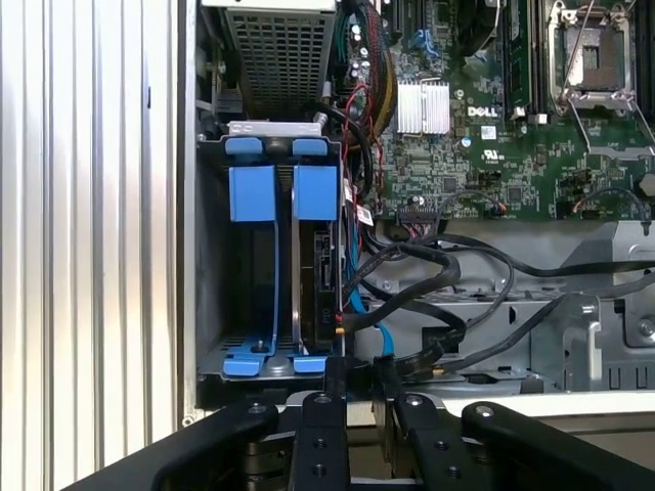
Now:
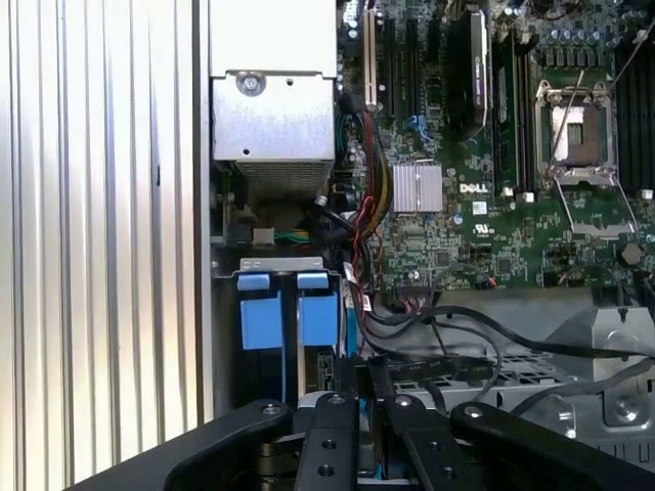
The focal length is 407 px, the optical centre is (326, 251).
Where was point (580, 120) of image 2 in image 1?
[596, 43]
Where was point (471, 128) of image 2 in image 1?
[481, 34]
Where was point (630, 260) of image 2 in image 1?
[648, 191]
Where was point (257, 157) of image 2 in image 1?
[249, 5]
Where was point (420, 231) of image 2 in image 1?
[425, 155]
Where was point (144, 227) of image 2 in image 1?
[134, 147]
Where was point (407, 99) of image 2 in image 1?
[413, 17]
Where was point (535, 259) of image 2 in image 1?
[548, 188]
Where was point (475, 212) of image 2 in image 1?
[484, 137]
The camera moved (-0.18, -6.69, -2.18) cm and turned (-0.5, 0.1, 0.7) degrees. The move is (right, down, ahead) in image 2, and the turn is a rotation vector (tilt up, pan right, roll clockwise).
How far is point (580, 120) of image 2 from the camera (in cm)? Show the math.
Same point in image 1: (596, 43)
Lens distortion: small
Corrected for the turn = (596, 43) rotated by (0.5, -0.1, -0.7) degrees = (594, 35)
Disparity in y = 35 − 120 = -85 px
Pixels from centre = 35 − 251 = -216 px
Depth = (focal length × move down − pixels from centre × move ahead) ÷ disparity = (407 × (-6.69) − (-216) × (-2.18)) ÷ (-85) = (-2722.83 − 470.88) ÷ (-85) = -3193.71 ÷ (-85) = 37.6 cm
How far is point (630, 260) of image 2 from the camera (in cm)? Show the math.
Same point in image 1: (648, 191)
Lens distortion: small
Corrected for the turn = (648, 191) rotated by (0.5, -0.1, -0.7) degrees = (647, 184)
Disparity in y = 184 − 260 = -76 px
Pixels from centre = 184 − 251 = -67 px
Depth = (focal length × move down − pixels from centre × move ahead) ÷ disparity = (407 × (-6.69) − (-67) × (-2.18)) ÷ (-76) = (-2722.83 − 146.06) ÷ (-76) = -2868.89 ÷ (-76) = 37.7 cm
